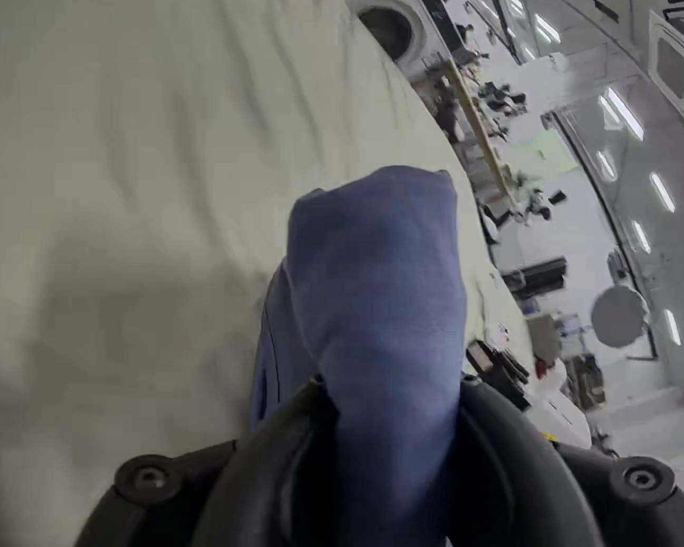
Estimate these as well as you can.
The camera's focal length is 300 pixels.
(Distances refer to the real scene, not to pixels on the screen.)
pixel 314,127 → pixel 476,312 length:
634 mm
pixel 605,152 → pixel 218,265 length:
8485 mm
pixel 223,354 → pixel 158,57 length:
241 mm
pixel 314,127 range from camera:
353 mm
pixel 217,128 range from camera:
228 mm
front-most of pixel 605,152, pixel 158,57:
pixel 158,57
